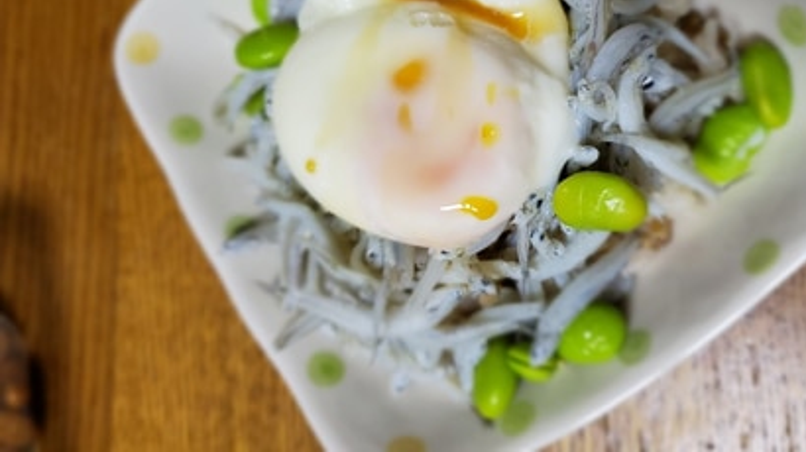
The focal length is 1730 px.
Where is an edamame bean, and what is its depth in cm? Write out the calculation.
Position in the image: (600, 203)
Edge pixels: (555, 195), (647, 209)
Span in the image = sqrt((647 - 555)^2 + (209 - 195)^2) = 93 px
Physical span ≈ 1.8 cm
Depth = focal length * physical span / span in the image = 1730 * 1.8 / 93 = 33.5 cm
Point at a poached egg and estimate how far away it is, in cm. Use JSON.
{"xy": [429, 79], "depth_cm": 33.9}
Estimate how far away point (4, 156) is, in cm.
42.7
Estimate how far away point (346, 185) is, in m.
0.345
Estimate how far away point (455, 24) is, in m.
0.345
